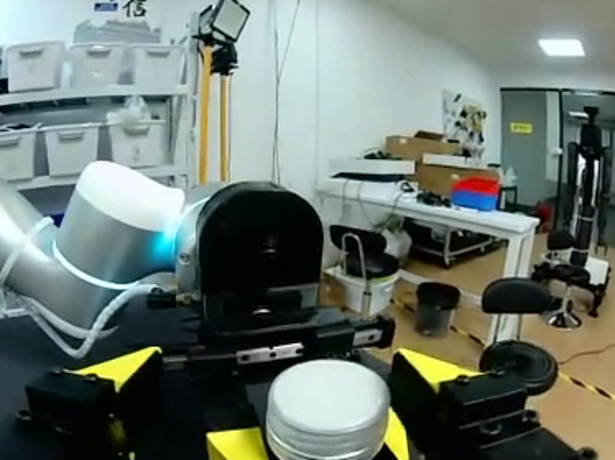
**Is the spot at <536, 127> or is the cap at pixel <326, 418> the farther one from the camera?**
The spot at <536, 127>.

**Report the depth value at the spot at <272, 214>.**
Approximately 17 cm.

**Between the cap at pixel <326, 418> and the spot at <257, 151>, how far is it?**
Approximately 236 cm.

**From this vantage point, how far off is the spot at <444, 104>?**
Approximately 361 cm.

**Please report the distance between the lens and the spot at <257, 151>.**
Approximately 235 cm.

